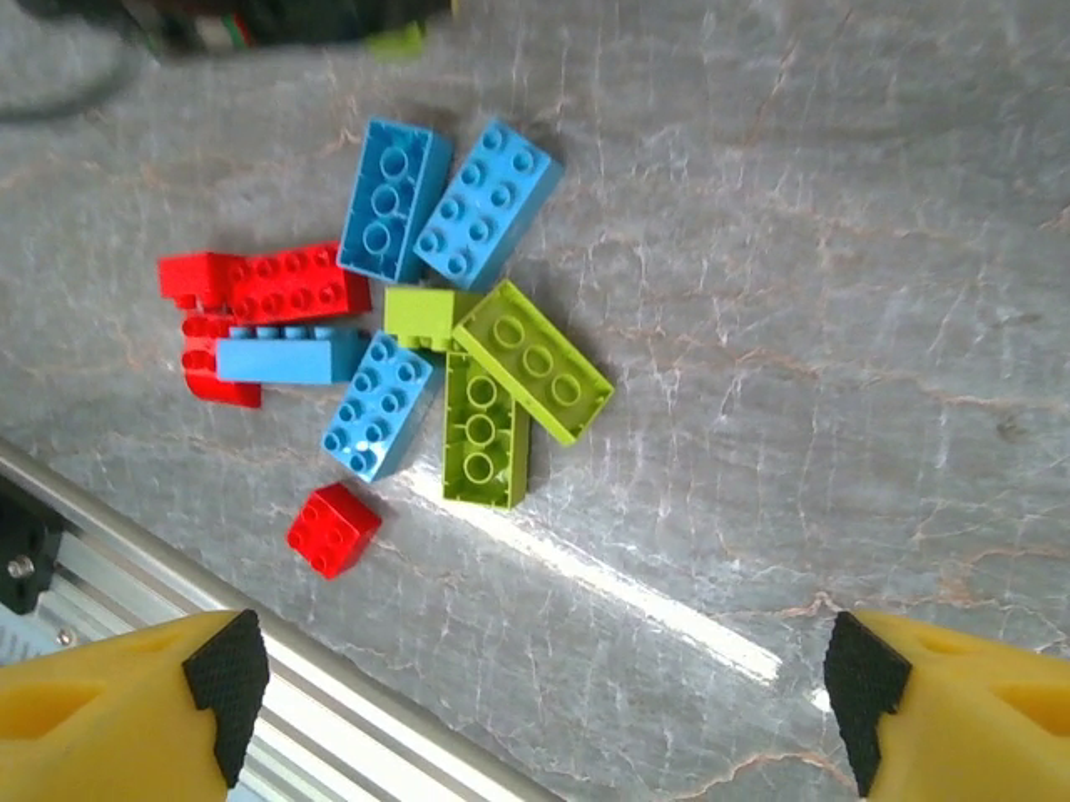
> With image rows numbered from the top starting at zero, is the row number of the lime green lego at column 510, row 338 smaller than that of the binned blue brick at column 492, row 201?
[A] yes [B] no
[B]
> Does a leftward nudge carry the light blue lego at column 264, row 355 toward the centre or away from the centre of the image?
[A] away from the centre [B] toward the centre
[A]
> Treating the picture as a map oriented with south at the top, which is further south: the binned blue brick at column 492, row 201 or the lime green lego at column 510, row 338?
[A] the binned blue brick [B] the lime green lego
[A]
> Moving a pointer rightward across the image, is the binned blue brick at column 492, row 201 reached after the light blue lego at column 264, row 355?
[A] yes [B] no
[A]
